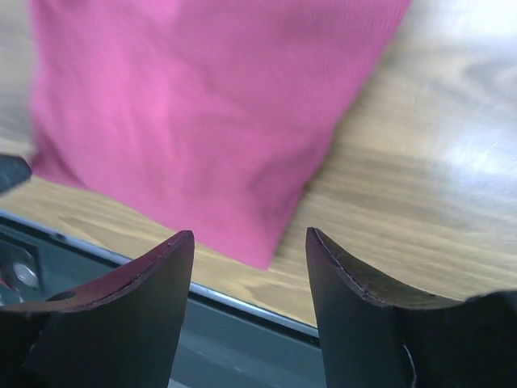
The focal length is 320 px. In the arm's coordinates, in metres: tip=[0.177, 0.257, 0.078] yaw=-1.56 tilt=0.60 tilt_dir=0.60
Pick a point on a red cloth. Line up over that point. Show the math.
Red cloth: pixel (192, 111)
Where the gripper would land: (280, 198)
Offset right in the image ≈ -0.051 m
Offset up in the image ≈ 0.050 m
Image right, in the arm's axes = (cos(yaw), sin(yaw)) = (cos(-1.56), sin(-1.56)) = (0.011, -1.000)
Image up, in the arm's axes = (-sin(yaw), cos(yaw)) = (1.000, 0.011)
Move = offset right * image right + offset up * image up = -0.051 * (0.011, -1.000) + 0.050 * (1.000, 0.011) = (0.049, 0.052) m
Target = tip + move = (0.177, 0.257) + (0.049, 0.052) = (0.226, 0.309) m
Length of the move = sqrt(0.049^2 + 0.052^2) = 0.071 m
Lined up to begin with (within 0.02 m)? 0.071 >= 0.02, so no
